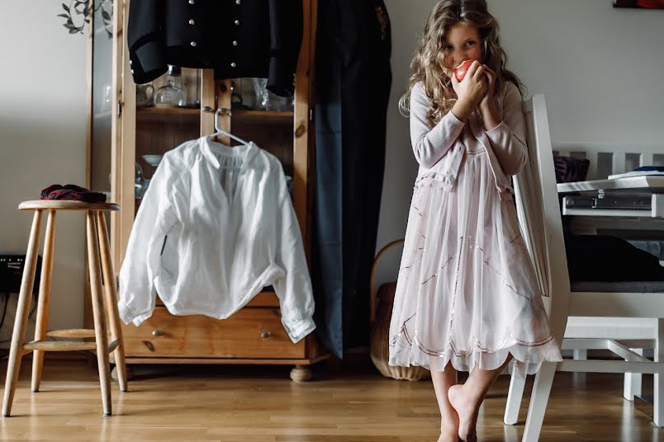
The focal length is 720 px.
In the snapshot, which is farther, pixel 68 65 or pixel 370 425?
pixel 68 65

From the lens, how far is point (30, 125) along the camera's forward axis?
9.40 feet

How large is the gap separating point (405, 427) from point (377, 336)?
682mm

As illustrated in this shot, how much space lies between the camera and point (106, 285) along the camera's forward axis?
7.40ft

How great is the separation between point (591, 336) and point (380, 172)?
99 cm

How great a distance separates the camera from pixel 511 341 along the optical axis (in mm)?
1593

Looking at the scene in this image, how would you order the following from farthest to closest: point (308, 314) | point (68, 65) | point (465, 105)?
point (68, 65)
point (308, 314)
point (465, 105)

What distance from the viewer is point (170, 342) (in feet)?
8.05

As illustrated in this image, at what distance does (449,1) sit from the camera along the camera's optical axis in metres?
1.75

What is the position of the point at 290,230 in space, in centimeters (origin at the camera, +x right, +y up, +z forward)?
(-14, -3, 244)

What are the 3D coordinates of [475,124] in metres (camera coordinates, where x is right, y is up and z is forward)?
(0.35, 0.23, 1.73)

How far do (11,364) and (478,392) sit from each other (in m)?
1.30

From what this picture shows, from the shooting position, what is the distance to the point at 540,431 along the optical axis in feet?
6.14

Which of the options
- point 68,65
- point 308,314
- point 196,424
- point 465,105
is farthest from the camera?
point 68,65

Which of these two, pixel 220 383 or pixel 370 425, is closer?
pixel 370 425

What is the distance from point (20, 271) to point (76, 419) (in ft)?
3.26

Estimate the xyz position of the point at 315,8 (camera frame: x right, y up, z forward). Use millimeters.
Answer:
(-57, 755, 2552)

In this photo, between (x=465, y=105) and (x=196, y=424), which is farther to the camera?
(x=196, y=424)

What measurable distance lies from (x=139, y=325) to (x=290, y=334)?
50cm

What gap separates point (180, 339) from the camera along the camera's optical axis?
2.45 m

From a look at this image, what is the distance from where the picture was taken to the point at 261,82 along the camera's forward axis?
8.60 feet

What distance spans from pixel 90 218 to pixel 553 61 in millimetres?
1973

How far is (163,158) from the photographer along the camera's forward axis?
2.46 m
